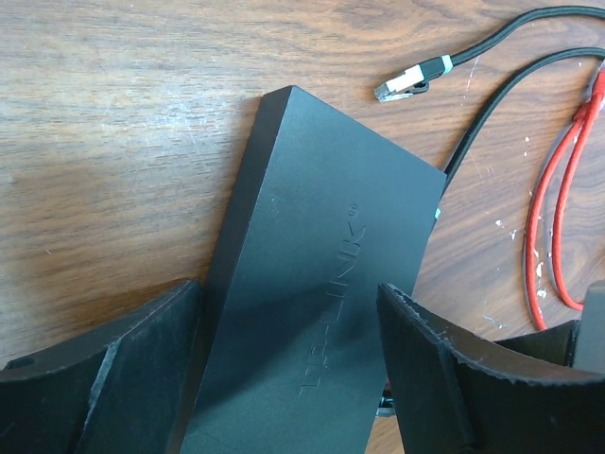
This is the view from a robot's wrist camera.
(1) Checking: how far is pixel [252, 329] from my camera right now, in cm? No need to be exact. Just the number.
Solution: 14
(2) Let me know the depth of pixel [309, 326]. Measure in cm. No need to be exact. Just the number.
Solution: 15
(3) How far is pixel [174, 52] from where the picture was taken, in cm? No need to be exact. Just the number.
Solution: 13
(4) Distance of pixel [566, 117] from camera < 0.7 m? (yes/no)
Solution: yes
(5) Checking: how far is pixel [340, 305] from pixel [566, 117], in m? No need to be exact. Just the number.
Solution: 0.28
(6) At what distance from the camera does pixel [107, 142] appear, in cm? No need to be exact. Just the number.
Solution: 13
